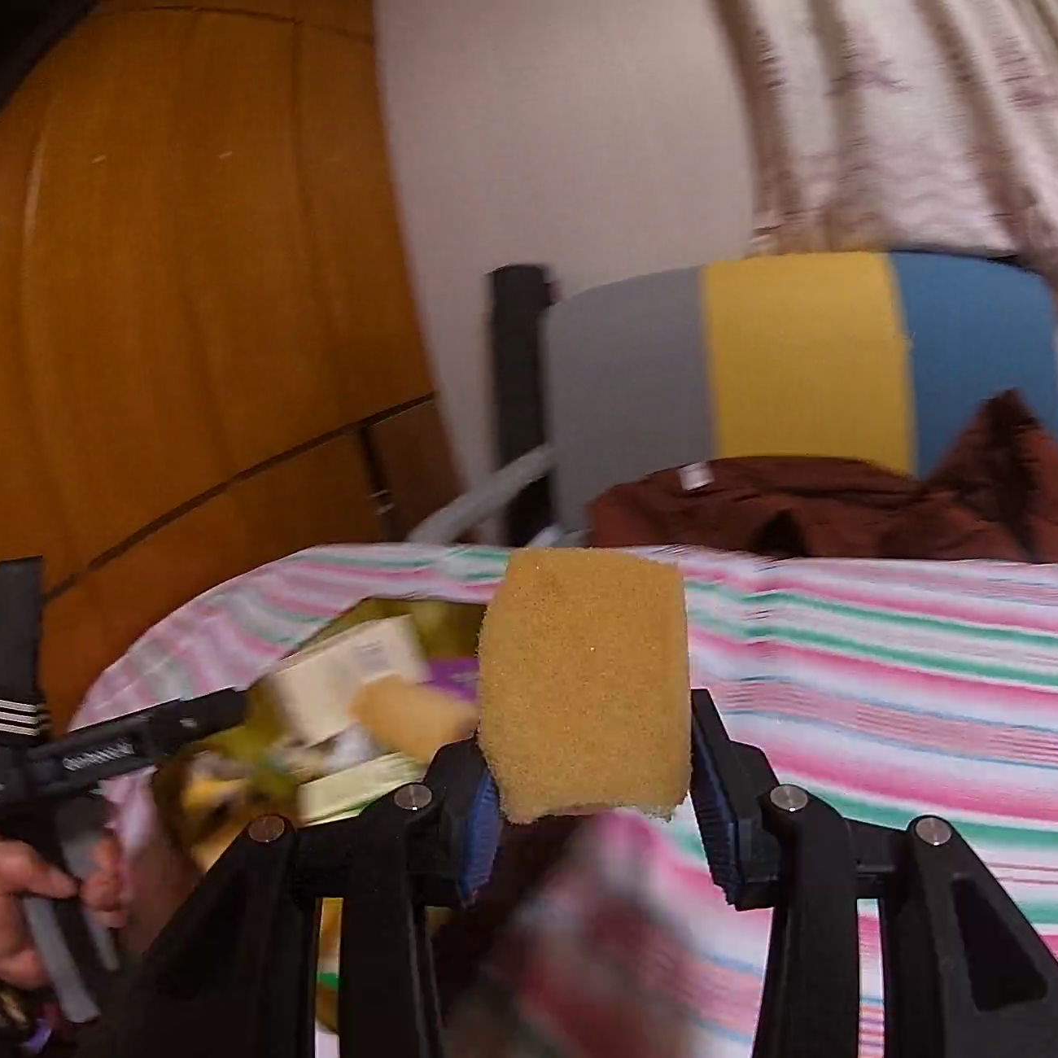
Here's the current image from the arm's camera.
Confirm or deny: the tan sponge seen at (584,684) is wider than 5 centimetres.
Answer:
no
